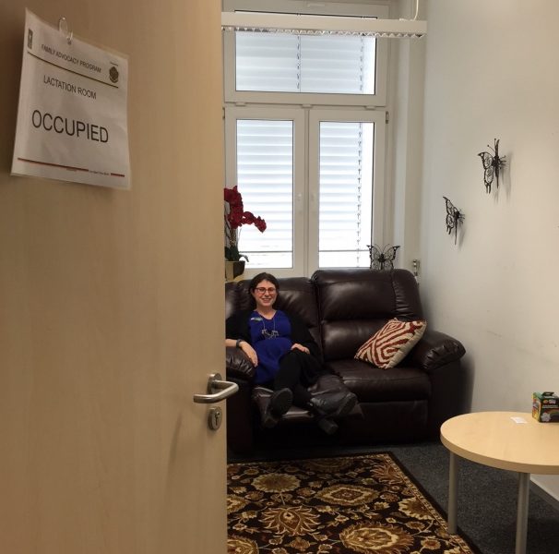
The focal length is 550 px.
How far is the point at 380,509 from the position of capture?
260 cm

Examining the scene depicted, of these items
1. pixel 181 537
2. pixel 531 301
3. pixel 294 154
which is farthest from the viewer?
pixel 294 154

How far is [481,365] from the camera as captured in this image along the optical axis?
3320 millimetres

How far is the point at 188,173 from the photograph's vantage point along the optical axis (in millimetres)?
1105

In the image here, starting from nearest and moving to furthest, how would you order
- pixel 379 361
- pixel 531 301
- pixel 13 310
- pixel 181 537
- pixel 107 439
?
pixel 13 310 < pixel 107 439 < pixel 181 537 < pixel 531 301 < pixel 379 361

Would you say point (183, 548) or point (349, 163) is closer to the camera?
point (183, 548)

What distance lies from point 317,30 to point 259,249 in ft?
5.91

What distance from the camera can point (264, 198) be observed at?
4328 mm

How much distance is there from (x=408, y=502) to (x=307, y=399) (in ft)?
2.41

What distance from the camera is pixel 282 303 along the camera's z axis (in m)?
3.85

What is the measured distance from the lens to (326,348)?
3.78m

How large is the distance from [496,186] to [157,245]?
2607mm

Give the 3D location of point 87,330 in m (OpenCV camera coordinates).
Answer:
(-0.29, 0.08, 0.82)

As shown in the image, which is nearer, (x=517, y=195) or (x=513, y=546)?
(x=513, y=546)

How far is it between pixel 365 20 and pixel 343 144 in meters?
1.39

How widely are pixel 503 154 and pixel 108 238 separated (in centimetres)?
272

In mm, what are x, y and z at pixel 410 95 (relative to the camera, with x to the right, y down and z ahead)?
(978, -1358, 4113)

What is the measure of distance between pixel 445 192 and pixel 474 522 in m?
2.14

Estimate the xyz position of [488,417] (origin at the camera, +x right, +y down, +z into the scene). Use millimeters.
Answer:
(922, 620, 2422)

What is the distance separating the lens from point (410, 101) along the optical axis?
4117 mm

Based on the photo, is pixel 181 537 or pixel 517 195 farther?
pixel 517 195

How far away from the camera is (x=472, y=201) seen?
3.39m

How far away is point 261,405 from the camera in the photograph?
2957 mm
